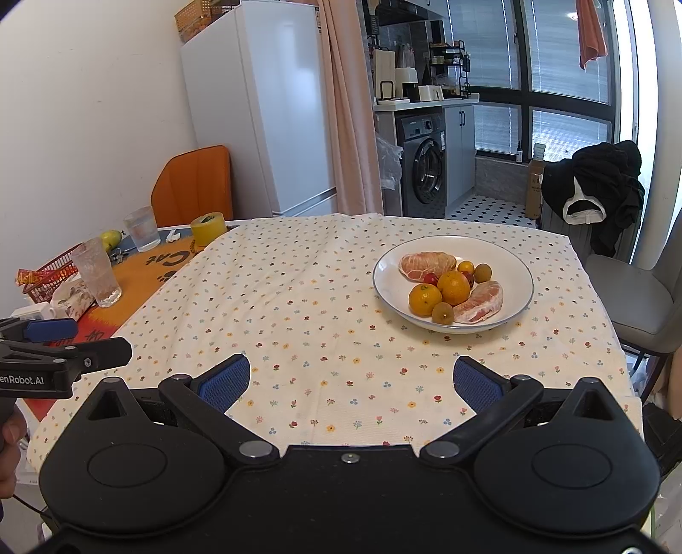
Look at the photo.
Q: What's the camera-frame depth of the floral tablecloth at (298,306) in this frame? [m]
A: 0.430
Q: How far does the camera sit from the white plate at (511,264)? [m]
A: 0.398
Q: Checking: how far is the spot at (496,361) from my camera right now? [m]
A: 0.305
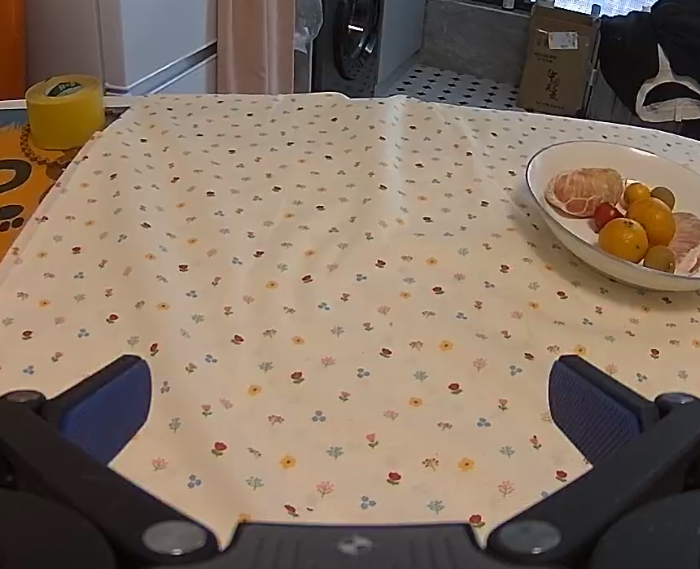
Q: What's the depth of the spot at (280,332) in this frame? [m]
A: 0.364
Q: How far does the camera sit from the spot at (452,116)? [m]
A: 0.632
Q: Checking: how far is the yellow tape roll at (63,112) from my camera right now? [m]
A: 0.512
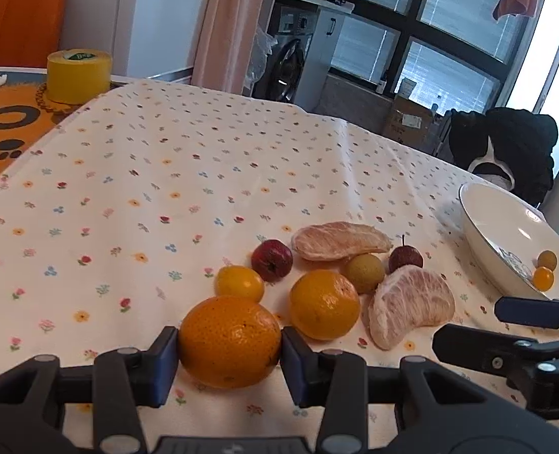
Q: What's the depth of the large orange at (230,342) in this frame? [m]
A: 0.128
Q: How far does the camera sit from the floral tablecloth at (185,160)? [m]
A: 0.311
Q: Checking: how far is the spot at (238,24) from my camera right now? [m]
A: 1.102
